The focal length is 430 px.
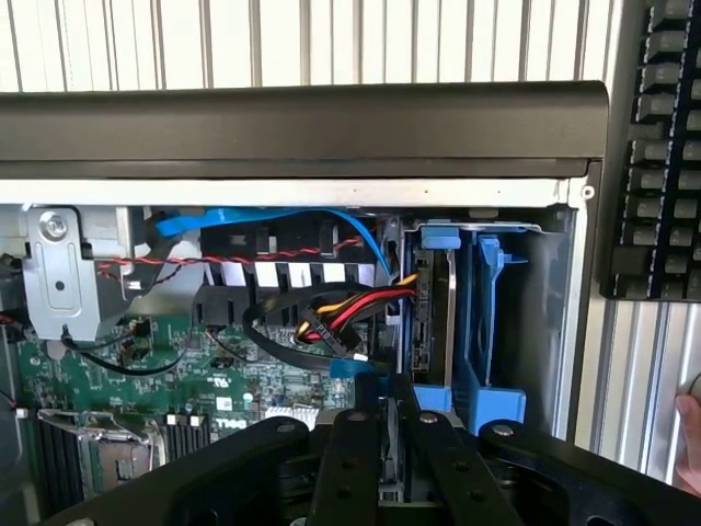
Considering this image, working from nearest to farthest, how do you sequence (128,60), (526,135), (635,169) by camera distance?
(526,135) < (635,169) < (128,60)

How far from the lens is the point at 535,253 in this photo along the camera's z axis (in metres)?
0.22

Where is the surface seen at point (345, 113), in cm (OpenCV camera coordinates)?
(-0.2, -6.1, 16.9)

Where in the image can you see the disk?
(429,318)

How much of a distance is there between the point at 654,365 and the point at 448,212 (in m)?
0.28

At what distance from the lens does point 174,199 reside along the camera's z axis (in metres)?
0.18

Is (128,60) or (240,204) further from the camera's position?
(128,60)

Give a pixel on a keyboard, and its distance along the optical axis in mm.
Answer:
(657, 164), 292 mm

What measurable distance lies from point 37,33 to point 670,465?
0.64 m

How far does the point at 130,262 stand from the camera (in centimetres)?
19.6

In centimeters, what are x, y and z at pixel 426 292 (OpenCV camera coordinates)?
(3.3, 1.0, 18.6)

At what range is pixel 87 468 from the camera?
15.41 inches

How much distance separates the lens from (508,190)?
168 millimetres

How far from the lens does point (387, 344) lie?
28.7 centimetres

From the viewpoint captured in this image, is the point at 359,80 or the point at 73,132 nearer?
the point at 73,132

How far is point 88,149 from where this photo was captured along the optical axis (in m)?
0.18

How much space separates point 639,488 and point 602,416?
335 millimetres

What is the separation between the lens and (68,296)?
0.27m

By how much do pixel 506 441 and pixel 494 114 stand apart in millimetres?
119

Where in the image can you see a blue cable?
(246, 215)
